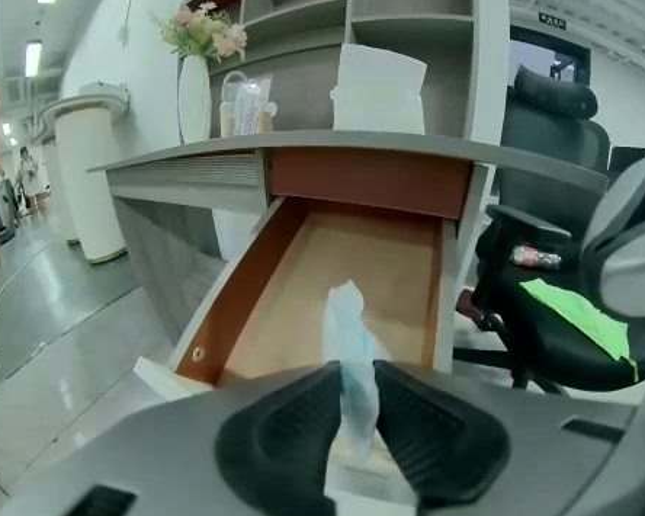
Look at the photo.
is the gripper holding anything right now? yes, it's pinching a thin, pale bluish-white piece of something like tissue or cloth.
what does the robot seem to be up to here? it looks like it's putting a pale, tissue-like item into the open drawer or taking it out.
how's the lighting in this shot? bright indoor lighting
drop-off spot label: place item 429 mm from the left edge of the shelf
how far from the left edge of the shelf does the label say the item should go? the label says 429 mm from the left edge.
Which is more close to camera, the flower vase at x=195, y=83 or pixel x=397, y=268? Pixel x=397, y=268.
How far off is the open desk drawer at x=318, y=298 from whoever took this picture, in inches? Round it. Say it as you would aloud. Nine inches.
